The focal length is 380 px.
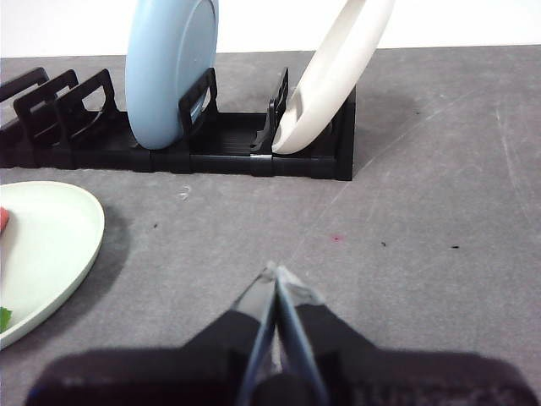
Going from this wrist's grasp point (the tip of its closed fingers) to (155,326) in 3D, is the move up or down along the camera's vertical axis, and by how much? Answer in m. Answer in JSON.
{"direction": "down", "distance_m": 0.057}

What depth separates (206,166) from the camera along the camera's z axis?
39.9 cm

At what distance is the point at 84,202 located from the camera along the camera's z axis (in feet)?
1.10

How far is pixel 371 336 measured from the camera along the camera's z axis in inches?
9.47

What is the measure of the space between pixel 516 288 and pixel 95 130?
1.490 feet

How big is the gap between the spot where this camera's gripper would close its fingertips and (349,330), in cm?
4.8

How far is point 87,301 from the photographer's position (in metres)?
0.28

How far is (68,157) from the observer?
1.372ft

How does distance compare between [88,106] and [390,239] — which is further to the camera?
[88,106]

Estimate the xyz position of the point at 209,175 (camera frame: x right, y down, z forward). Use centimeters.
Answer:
(-7.2, -2.8, 40.1)

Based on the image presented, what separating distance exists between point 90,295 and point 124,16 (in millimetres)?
629

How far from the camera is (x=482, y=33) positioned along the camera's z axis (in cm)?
65.6

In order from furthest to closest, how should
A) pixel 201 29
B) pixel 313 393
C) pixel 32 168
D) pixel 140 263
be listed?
pixel 32 168 > pixel 201 29 > pixel 140 263 > pixel 313 393

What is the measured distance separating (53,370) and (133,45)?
11.47 inches

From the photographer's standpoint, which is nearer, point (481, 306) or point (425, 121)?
point (481, 306)

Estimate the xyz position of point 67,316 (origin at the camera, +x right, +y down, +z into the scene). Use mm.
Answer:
(-146, 80, 266)

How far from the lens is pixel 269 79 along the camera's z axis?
0.61 meters

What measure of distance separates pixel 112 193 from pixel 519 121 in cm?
45.9

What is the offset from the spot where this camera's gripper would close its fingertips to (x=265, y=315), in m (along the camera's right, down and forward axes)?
(-0.003, 0.003, -0.035)

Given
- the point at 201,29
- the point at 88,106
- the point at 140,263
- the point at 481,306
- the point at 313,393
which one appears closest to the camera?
the point at 313,393

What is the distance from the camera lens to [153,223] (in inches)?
13.47

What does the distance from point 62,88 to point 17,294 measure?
26.8cm

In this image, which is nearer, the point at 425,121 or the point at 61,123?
the point at 61,123

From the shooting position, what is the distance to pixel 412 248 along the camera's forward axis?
0.30 metres

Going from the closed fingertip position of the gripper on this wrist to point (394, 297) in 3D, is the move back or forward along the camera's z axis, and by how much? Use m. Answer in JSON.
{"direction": "forward", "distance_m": 0.129}

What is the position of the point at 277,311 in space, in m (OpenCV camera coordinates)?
(0.000, 0.033, 0.114)

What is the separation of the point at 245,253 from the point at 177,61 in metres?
0.17
